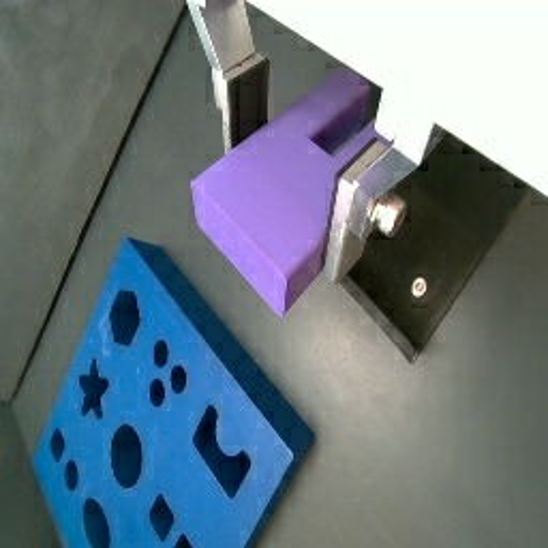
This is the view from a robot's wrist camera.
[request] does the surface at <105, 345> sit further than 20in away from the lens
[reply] No.
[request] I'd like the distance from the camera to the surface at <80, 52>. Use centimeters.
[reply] The depth is 37.3cm.
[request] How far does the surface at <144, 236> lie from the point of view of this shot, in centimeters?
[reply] Roughly 39.1cm from the viewpoint.
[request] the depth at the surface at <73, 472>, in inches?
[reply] 13.9in.
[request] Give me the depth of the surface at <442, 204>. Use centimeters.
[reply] About 24.6cm from the camera.
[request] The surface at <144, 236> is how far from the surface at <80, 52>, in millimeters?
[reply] I get 169mm.
